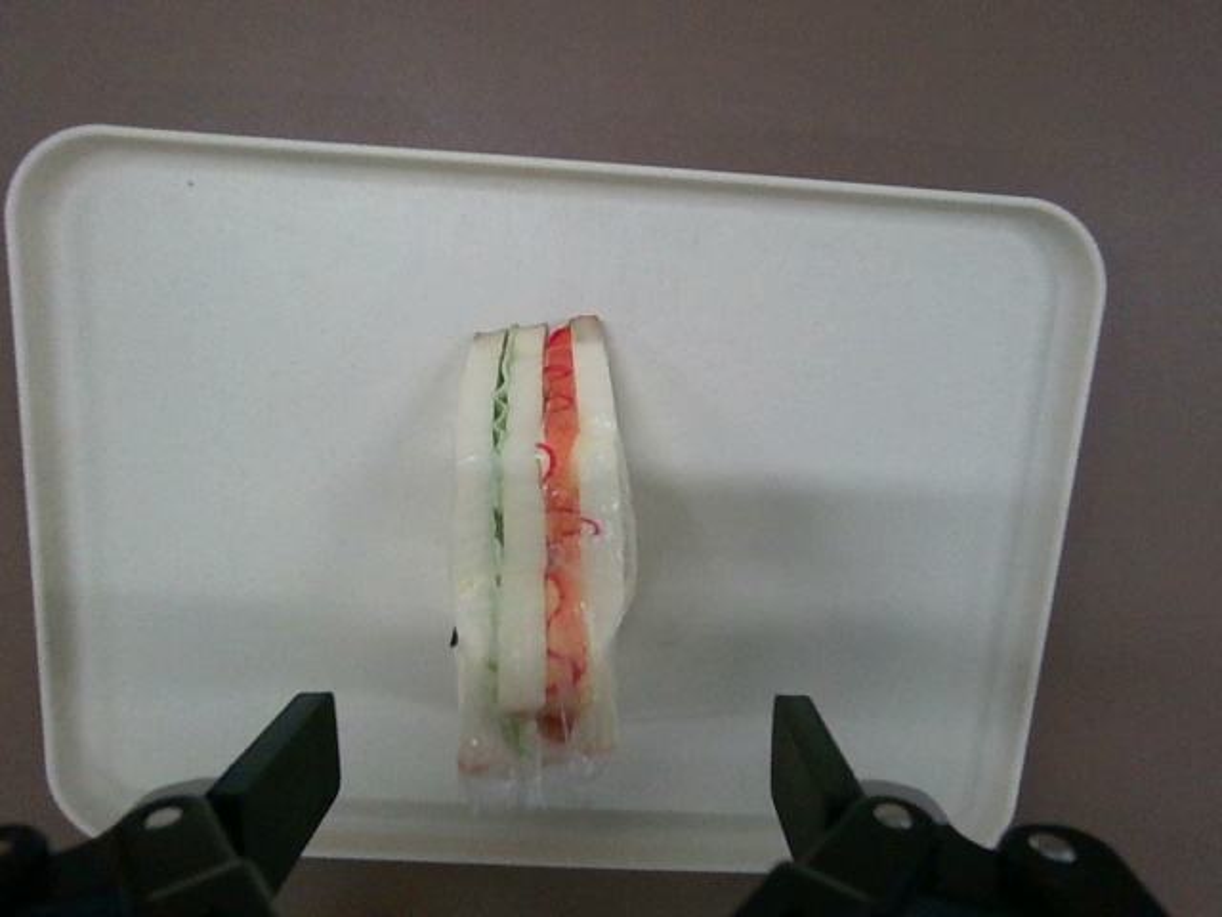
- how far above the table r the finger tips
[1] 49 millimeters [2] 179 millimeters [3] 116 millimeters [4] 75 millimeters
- 3
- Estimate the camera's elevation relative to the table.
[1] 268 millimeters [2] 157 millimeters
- 1
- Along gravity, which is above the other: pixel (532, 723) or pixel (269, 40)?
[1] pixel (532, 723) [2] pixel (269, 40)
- 1
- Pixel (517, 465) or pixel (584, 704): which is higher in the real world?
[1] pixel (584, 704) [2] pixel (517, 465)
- 1
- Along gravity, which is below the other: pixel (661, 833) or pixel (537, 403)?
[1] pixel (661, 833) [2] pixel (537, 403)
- 1
